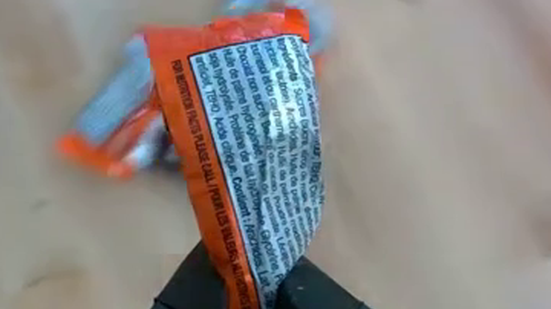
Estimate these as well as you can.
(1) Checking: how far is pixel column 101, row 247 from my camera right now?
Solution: 24.3 centimetres.
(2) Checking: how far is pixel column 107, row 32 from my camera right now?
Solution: 26.4 centimetres.
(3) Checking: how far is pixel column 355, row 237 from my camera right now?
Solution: 24.9 centimetres.
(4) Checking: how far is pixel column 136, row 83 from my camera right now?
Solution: 24.6 centimetres.
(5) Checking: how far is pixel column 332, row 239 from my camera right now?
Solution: 24.9 centimetres.
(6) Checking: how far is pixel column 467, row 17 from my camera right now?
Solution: 27.2 centimetres.
